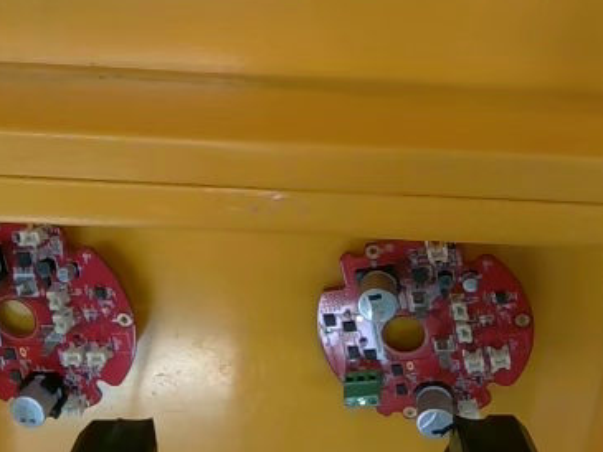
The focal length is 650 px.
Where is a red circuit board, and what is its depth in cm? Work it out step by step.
Location: (496, 319)
Endpoints: (319, 329), (532, 329)
Apparent span = 532 - 319 = 213 px
Physical span: about 9.1 cm
Depth = focal length * physical span / apparent span = 650 * 9.1 / 213 = 27.8 cm
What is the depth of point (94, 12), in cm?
24.4
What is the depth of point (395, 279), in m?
0.272
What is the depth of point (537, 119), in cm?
22.8
